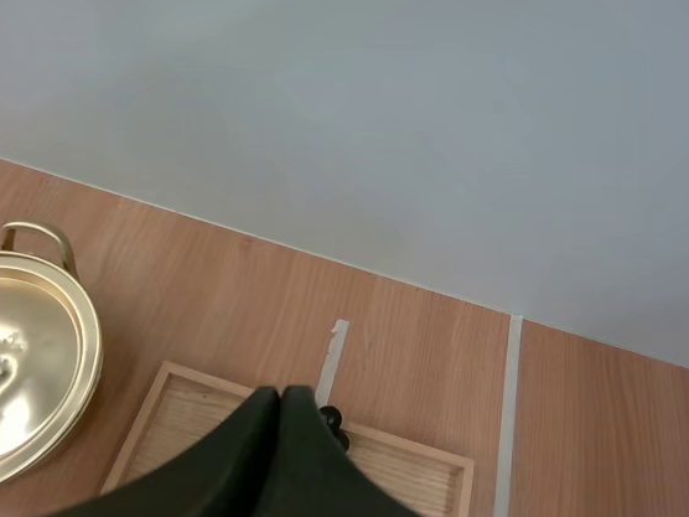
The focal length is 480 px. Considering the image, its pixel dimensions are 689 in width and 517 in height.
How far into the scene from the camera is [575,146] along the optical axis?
29.2cm

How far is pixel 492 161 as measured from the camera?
1.049 feet

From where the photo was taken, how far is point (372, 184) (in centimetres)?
36.9

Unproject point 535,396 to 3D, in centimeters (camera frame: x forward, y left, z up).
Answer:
(43.5, -17.5, -12.6)

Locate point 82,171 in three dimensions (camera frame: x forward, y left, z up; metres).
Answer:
(0.461, 0.254, 0.084)

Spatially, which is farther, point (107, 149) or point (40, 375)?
point (107, 149)

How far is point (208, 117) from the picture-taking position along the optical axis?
35.2 cm

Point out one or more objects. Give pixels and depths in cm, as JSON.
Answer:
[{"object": "lid", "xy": [11, 346], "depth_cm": 31.9}]

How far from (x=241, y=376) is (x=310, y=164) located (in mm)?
187

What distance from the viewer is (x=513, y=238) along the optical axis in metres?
0.379

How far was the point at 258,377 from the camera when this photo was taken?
1.337ft

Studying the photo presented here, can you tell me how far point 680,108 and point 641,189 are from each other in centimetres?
6.2

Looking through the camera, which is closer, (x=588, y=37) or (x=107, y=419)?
(x=588, y=37)

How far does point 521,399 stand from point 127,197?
0.425 metres

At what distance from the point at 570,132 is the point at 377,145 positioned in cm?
12.1

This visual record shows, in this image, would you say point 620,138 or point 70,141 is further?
point 70,141

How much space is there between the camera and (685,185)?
29.5 centimetres

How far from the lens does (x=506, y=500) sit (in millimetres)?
385
